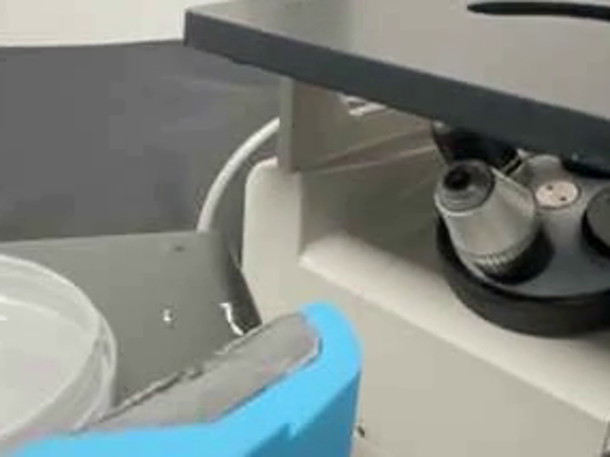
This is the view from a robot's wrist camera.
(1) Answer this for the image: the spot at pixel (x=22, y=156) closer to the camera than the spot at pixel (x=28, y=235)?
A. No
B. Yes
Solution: A
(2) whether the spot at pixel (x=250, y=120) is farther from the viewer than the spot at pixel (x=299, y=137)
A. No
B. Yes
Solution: B
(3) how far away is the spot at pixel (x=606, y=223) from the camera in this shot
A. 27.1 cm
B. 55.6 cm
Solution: A
